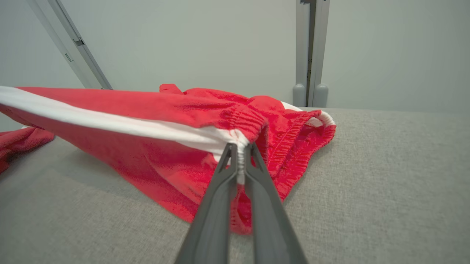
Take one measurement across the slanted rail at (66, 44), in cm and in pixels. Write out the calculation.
Actual size ≈ 11.0 cm
Edge pixels: (59, 50), (80, 36)
Apparent size = sqrt((80 - 59)^2 + (50 - 36)^2) = 25 px
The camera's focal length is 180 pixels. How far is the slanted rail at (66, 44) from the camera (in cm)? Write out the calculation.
Depth = focal length * actual size / apparent size = 180 * 11.0 / 25 = 79.2 cm
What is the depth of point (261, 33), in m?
0.542
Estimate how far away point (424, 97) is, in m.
0.482
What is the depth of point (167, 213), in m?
0.167
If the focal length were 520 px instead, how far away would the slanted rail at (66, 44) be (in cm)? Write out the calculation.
Depth = focal length * actual size / apparent size = 520 * 11.0 / 25 = 228.8 cm
